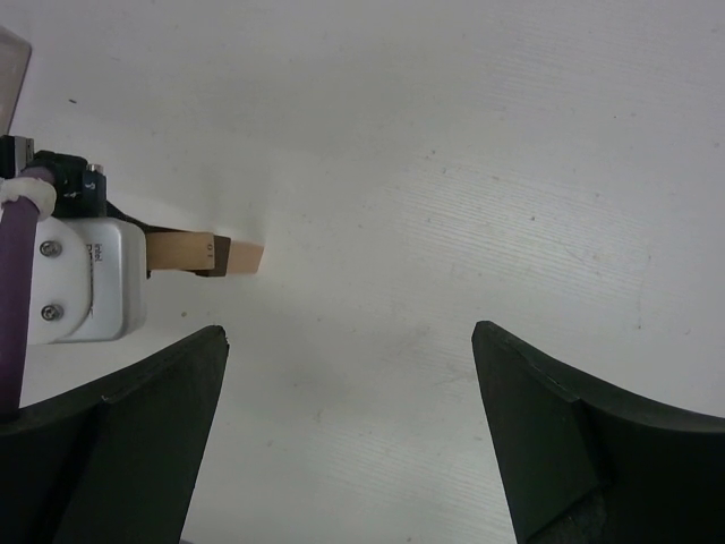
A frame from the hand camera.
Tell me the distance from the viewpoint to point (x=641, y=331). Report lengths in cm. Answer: Estimated at 36 centimeters.
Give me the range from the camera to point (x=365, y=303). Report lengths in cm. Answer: The depth is 39 centimeters.
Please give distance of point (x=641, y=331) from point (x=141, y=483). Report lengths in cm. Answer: About 39 centimeters apart.
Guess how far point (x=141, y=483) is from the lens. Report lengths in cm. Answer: Somewhere near 9 centimeters.
